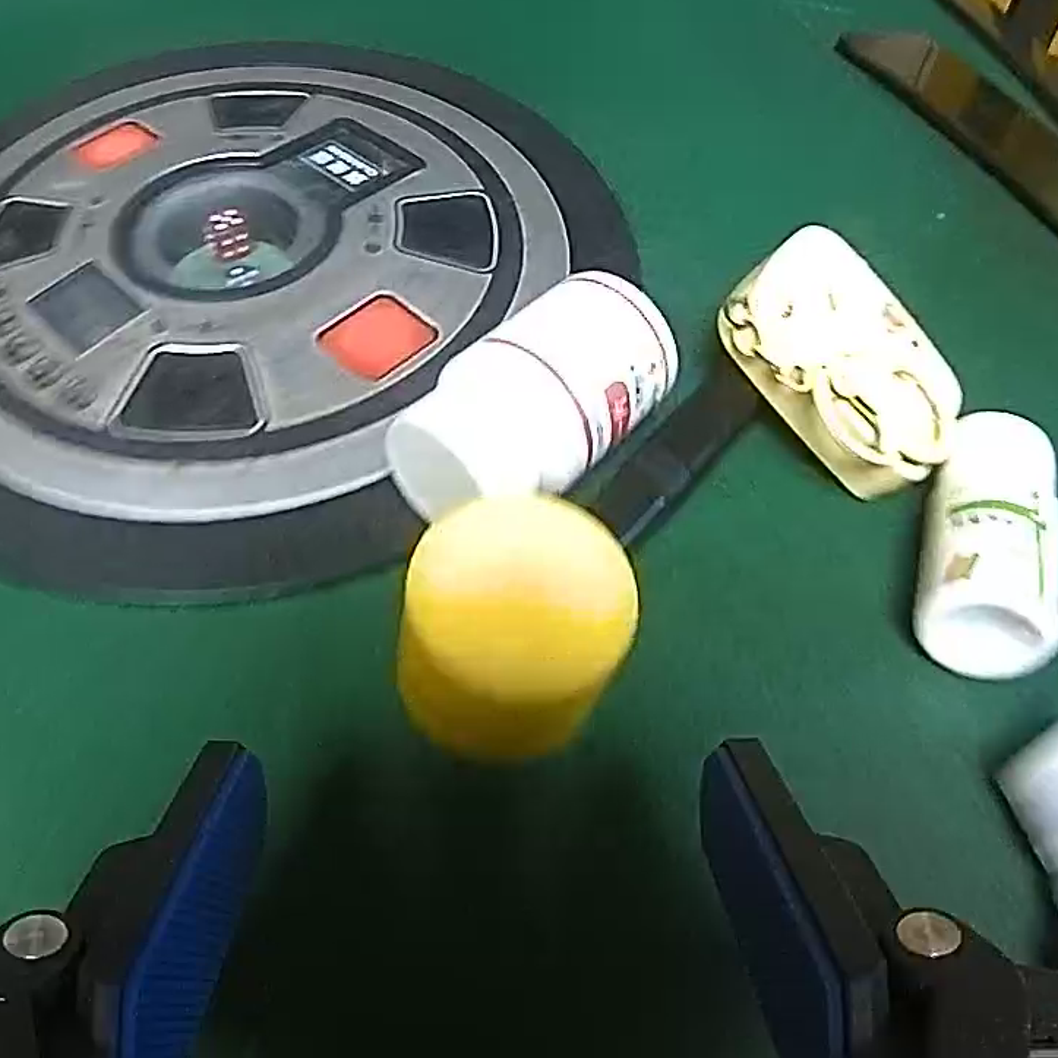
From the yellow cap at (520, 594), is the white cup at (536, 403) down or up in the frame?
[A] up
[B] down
A
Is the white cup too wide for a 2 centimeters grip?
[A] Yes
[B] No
A
